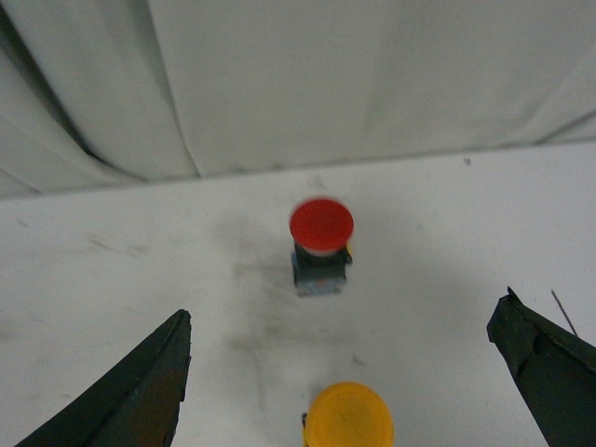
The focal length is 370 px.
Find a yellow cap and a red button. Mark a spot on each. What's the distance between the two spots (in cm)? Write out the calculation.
Yellow cap: at (348, 414), depth ~ 16.2 cm
Red button: at (321, 223), depth ~ 22.0 cm
Difference across the image ~ 8.5 cm
Depth difference = 22.0 - 16.2 = 5.8 cm
Total distance = sqrt(difference across the image**2 + depth difference**2) = sqrt(8.5**2 + 5.8**2) = 10.3 cm
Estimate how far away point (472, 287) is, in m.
0.276
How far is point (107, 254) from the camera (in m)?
0.292
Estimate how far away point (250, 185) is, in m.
0.329
